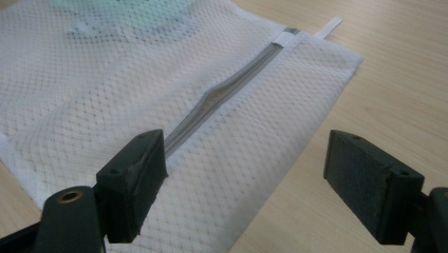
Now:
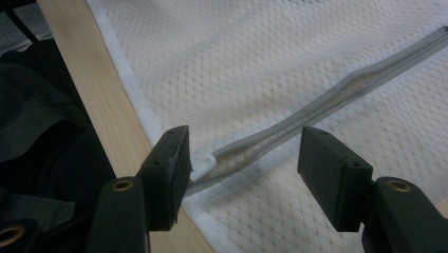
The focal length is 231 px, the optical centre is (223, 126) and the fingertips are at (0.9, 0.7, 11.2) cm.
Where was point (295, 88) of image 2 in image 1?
[163, 114]
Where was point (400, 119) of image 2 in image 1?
[248, 118]
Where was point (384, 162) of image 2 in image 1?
[239, 155]
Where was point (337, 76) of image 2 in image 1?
[196, 97]
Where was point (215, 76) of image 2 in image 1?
[92, 122]
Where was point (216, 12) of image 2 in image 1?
[88, 64]
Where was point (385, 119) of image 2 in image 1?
[237, 121]
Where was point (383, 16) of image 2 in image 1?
[229, 42]
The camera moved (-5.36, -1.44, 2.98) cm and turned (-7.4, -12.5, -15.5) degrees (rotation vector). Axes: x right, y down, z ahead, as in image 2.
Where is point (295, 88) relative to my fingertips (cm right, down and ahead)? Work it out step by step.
Same point in image 1: (163, 114)
Lens distortion: small
Corrected for the turn = (163, 114) rotated by (7.4, 12.5, 15.5) degrees = (223, 76)
Parallax in x = 223 - 295 = -72 px
Pixels from centre = 223 - 223 = 0 px
Depth = (focal length * move right - pixels from centre * move ahead) / parallax = (231 * (-5.36) - 0 * 2.98) / (-72) = (-1238.16 - 0) / (-72) = -1238.16 / (-72) = 17.2 cm
Right of the camera = (x - centre x) * depth / focal length = (295 - 223) * 17.2 / 231 = 5.4 cm
Down from the camera = (y - centre y) * depth / focal length = (88 - 126) * 17.2 / 231 = -2.8 cm
From the fingertips = (right, down, depth) - fingertips = (5.4, -2.8, 17.2) - (0.9, 0.7, 11.2) = (4.5, -3.5, 6.0) cm
Between the fingers? no
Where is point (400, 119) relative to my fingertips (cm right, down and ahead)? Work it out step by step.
Same point in image 1: (248, 118)
Lens distortion: small
Corrected for the turn = (248, 118) rotated by (7.4, 12.5, 15.5) degrees = (307, 101)
Parallax in x = 307 - 400 = -93 px
Pixels from centre = 307 - 223 = 84 px
Depth = (focal length * move right - pixels from centre * move ahead) / parallax = (231 * (-5.36) - 84 * 2.98) / (-93) = (-1238.16 - 250.32) / (-93) = -1488.48 / (-93) = 16.0 cm
Right of the camera: about 12.5 cm
Down from the camera: about -0.5 cm
From the fingertips = (right, down, depth) - fingertips = (12.5, -0.5, 16.0) - (0.9, 0.7, 11.2) = (11.6, -1.2, 4.8) cm
Between the fingers? no
